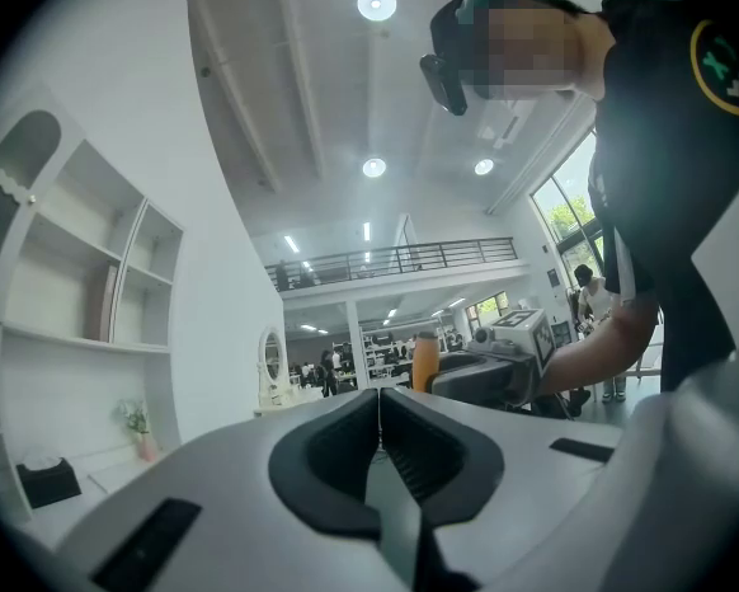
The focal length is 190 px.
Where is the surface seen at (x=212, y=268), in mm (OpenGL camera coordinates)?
(-1287, 223, -1317)

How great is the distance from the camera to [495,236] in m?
5.859

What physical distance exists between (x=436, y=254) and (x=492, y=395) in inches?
233.87

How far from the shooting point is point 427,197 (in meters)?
5.989

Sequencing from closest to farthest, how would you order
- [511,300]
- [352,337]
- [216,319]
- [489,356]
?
[489,356]
[216,319]
[352,337]
[511,300]

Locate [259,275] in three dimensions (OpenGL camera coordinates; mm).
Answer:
(-1388, 264, -2231)

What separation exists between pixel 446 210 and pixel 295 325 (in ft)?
21.199

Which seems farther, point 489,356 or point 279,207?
point 279,207

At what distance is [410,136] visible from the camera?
170.57 inches

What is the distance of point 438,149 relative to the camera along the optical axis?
459.5 cm

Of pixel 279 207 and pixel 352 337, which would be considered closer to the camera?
pixel 352 337

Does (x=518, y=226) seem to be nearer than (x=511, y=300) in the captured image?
Yes

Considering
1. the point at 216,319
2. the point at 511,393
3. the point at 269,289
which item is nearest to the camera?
the point at 511,393

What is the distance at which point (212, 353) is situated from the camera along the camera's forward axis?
1.174m

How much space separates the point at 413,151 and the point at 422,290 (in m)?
4.079

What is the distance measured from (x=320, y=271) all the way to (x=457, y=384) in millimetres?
5755

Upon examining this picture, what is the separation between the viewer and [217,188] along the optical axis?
54.20 inches

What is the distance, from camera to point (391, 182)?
5.545 m

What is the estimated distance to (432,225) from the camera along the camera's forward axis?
19.682ft

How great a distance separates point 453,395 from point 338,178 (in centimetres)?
633.3

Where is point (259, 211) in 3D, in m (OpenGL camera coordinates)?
(-3.512, 2.694, -5.367)

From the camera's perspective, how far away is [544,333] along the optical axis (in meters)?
0.188

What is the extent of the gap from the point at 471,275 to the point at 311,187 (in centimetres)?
543.5
